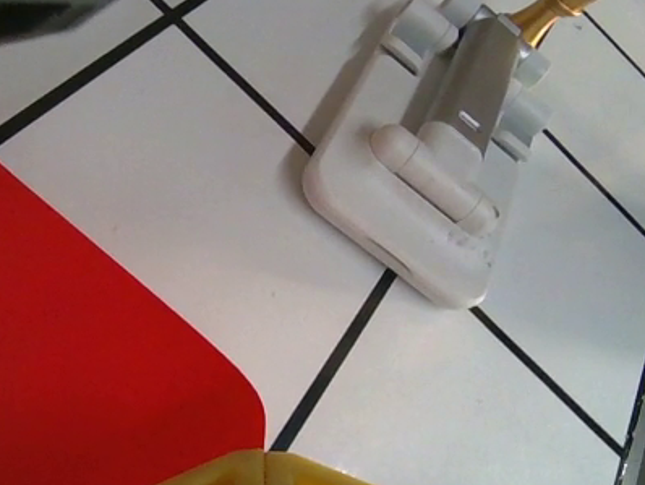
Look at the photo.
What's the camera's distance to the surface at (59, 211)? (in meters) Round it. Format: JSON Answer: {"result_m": 0.15}
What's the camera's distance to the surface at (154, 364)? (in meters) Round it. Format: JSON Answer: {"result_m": 0.14}
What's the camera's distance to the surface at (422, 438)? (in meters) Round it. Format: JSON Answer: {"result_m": 0.18}
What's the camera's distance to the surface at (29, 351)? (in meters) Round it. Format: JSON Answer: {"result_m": 0.12}
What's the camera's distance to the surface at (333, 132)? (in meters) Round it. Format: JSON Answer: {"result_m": 0.19}
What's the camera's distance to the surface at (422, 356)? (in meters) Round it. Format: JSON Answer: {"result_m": 0.19}
